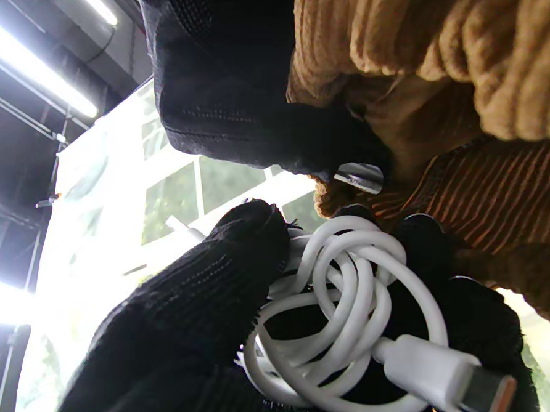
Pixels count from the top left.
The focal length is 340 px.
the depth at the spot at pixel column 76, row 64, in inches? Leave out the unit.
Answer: 127.5
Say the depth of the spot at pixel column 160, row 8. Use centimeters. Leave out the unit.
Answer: 10.4
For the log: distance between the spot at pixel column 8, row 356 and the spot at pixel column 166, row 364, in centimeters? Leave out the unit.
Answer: 228.2
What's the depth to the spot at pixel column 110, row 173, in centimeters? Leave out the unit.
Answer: 93.1
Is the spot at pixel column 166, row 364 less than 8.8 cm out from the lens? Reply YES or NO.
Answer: YES.
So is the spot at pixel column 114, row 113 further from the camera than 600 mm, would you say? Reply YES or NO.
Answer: YES.
